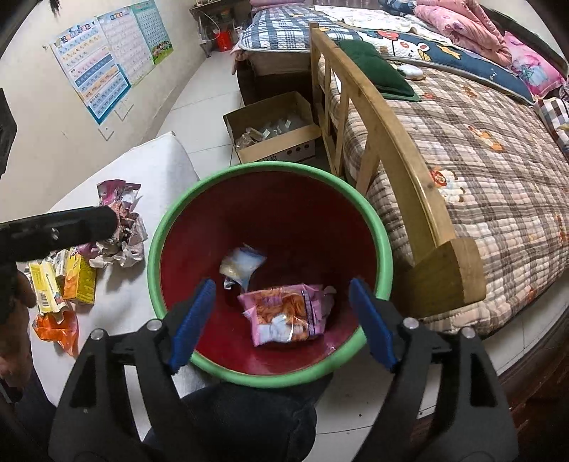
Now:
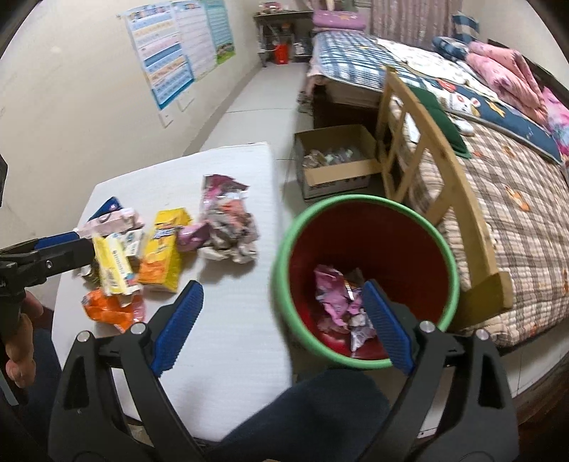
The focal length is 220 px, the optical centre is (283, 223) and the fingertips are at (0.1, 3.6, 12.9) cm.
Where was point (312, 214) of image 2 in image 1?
[185, 199]
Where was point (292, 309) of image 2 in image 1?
[161, 309]
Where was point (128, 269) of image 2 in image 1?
[56, 288]
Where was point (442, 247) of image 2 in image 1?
[364, 213]
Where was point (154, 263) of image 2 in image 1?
[71, 279]
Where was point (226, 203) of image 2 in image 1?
[117, 207]
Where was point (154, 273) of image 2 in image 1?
[71, 288]
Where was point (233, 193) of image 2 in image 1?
[128, 194]
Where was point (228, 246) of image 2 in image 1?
[116, 251]
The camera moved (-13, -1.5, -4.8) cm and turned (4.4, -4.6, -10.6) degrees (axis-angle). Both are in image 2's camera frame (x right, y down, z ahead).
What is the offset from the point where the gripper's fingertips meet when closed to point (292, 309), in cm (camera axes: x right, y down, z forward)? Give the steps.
Match in image 1: (161, 309)
Lens distortion: too large to triangulate
Depth ≈ 23.0 cm
Right of the camera ≈ 1.0 cm
Down from the camera ≈ 9.5 cm
Offset = (right, down, depth) - fingertips = (1.0, 9.5, 23.0) - (0.1, 3.6, 12.9) = (0.9, 5.9, 10.1) cm
Between the fingers? no
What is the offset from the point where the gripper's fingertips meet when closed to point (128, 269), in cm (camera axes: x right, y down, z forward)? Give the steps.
Match in image 1: (56, 288)
Lens distortion: too large to triangulate
Depth ≈ 26.2 cm
Right of the camera ≈ -23.1 cm
Down from the camera ≈ 6.8 cm
Offset = (right, down, depth) - fingertips = (-23.1, 6.8, 26.2) - (0.1, 3.6, 12.9) = (-23.2, 3.2, 13.3) cm
Between the fingers? no
